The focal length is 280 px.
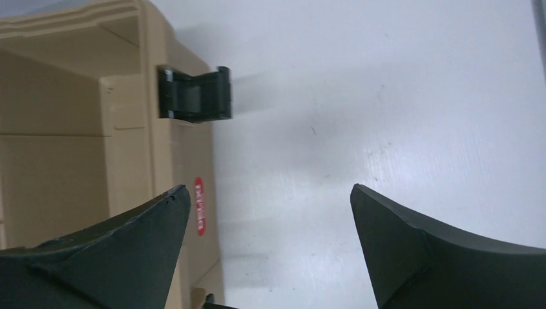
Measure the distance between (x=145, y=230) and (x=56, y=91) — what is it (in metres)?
0.398

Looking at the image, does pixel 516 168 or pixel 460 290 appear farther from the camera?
pixel 516 168

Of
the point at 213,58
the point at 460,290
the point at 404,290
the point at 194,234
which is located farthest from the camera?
the point at 213,58

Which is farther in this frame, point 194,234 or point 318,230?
point 318,230

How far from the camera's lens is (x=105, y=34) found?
29.5 cm

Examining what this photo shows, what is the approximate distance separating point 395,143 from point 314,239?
178mm

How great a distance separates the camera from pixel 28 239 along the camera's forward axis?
1.100ft

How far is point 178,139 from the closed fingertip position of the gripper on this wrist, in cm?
15.2

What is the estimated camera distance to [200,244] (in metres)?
0.358

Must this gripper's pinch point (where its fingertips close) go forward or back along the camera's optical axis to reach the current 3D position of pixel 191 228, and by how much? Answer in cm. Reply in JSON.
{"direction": "forward", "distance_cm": 18.5}

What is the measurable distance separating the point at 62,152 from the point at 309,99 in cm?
35.6

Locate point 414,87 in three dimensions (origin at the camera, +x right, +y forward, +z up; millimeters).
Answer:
(191, 371, 93)

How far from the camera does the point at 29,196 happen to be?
33.9cm

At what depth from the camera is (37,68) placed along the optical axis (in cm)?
35.4

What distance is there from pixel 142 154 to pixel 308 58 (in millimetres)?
304

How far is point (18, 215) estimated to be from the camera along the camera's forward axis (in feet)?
1.071

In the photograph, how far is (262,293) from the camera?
0.422m

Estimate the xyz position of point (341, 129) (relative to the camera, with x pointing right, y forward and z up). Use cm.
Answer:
(9.7, 39.1, 3.8)

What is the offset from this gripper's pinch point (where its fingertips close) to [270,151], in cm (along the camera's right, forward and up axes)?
(-0.3, 26.3, 2.4)

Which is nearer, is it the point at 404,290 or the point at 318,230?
the point at 404,290

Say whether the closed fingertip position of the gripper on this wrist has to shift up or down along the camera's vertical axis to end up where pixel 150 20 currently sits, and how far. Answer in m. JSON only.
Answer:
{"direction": "up", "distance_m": 0.142}

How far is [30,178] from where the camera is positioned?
1.116 ft

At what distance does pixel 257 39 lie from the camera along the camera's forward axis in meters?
0.412

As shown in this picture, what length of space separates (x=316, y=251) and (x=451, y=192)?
201 mm

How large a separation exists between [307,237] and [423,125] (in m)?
0.225

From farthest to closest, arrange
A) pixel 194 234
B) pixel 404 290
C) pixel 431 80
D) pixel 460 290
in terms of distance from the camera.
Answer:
pixel 431 80 → pixel 194 234 → pixel 404 290 → pixel 460 290

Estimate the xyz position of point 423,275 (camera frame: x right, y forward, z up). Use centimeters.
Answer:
(4.4, 7.9, -3.5)
